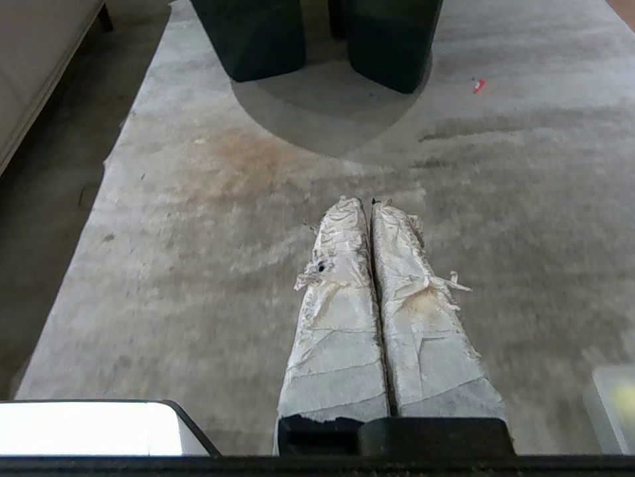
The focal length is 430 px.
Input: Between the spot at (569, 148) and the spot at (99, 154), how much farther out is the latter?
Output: 15.4 centimeters
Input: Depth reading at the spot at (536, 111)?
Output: 106.7 centimeters
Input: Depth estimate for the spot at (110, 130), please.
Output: 119.1 centimeters
